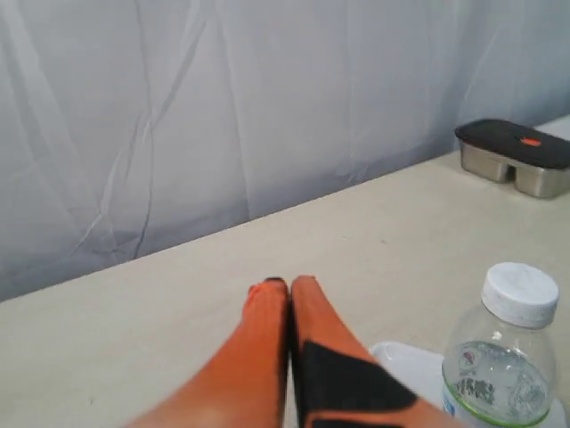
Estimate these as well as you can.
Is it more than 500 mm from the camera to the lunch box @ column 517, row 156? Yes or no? yes
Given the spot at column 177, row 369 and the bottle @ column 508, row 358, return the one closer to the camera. The bottle @ column 508, row 358 is closer to the camera.
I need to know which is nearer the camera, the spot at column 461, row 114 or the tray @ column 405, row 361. The tray @ column 405, row 361 sits closer.
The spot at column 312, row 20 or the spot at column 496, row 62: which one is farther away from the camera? The spot at column 496, row 62 lies farther out.
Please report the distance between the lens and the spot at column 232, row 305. It's 603 mm away.
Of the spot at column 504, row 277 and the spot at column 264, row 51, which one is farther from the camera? That's the spot at column 264, row 51.
